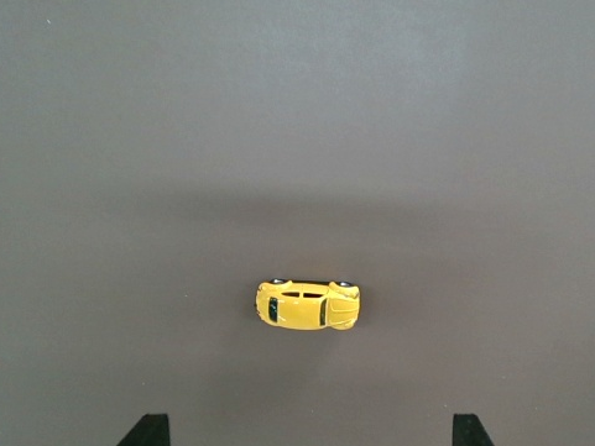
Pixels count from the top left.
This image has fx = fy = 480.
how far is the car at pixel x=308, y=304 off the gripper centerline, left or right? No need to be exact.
Best guess: 2 centimetres left.
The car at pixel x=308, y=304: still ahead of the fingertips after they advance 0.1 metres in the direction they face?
yep
